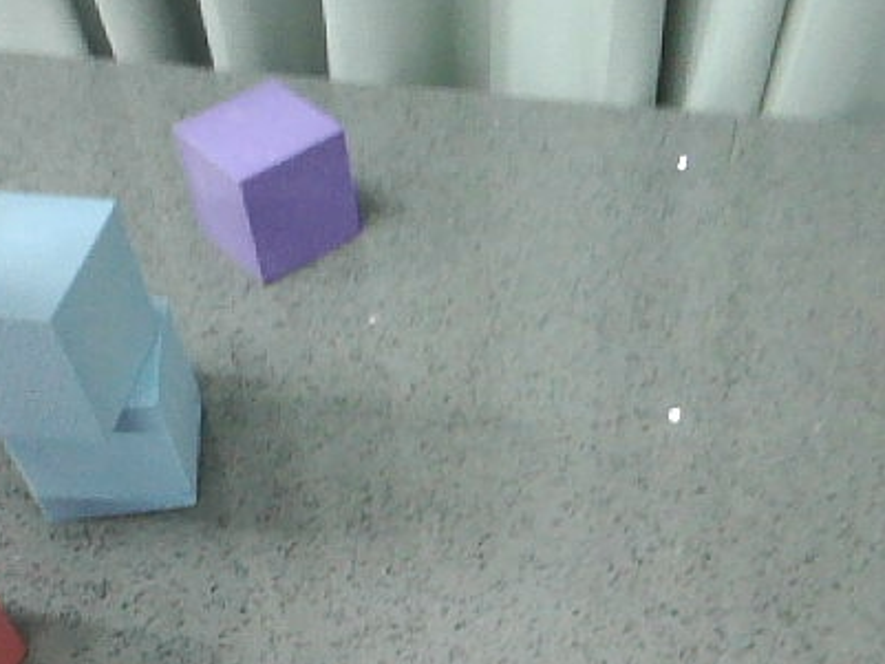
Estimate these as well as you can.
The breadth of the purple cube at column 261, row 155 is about 3.3 inches.
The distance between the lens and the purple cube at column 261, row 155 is 19.6 inches.
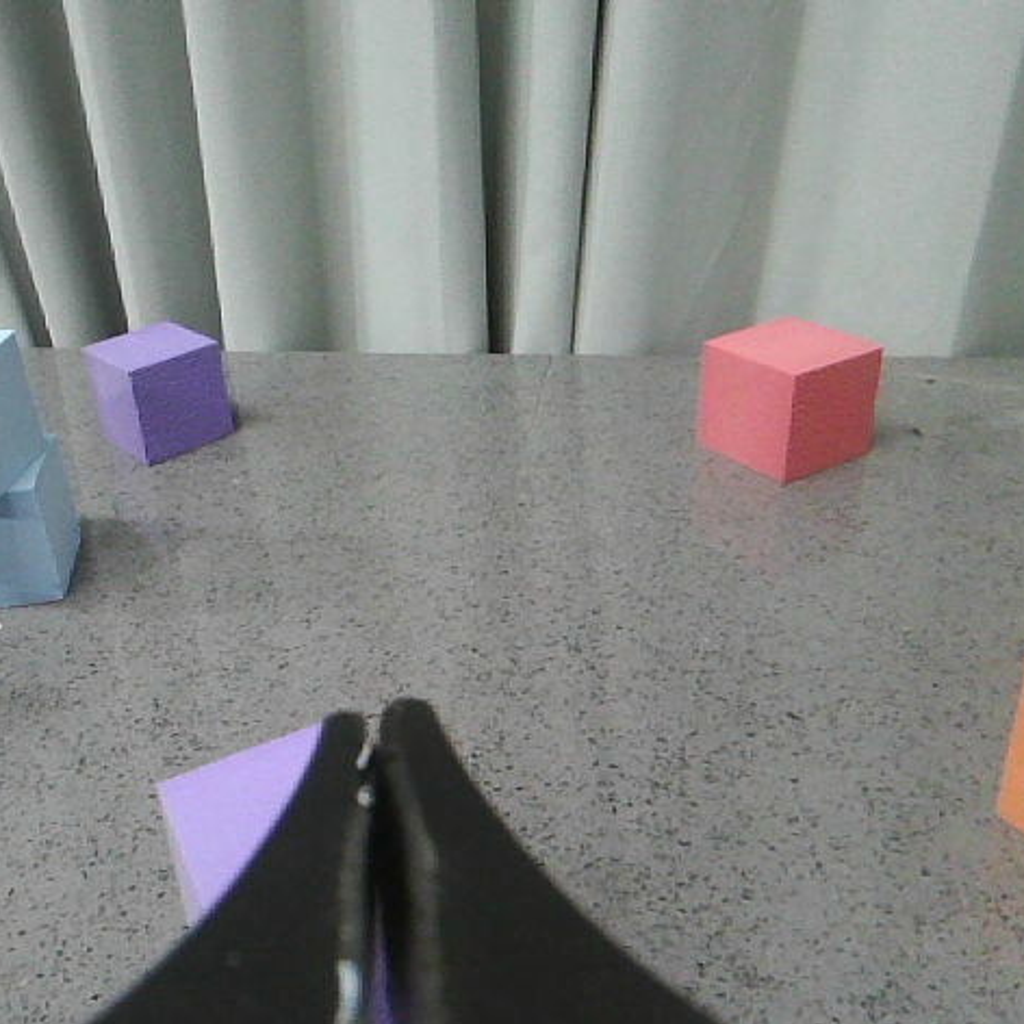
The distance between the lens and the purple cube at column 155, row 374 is 23.8 inches.
